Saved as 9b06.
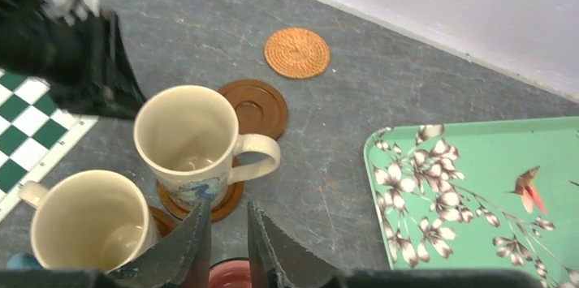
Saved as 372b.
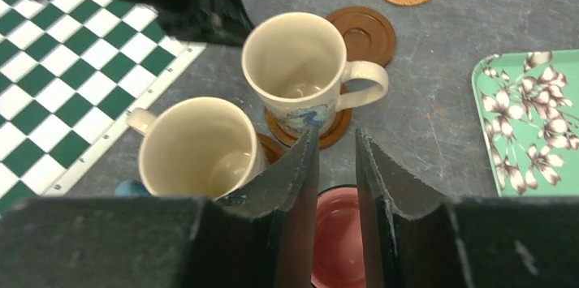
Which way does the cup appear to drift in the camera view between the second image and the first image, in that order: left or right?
left
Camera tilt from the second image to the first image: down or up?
up
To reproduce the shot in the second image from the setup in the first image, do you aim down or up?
down
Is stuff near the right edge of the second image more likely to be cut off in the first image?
no
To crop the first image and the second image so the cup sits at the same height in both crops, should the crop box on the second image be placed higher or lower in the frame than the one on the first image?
higher
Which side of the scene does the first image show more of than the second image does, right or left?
right
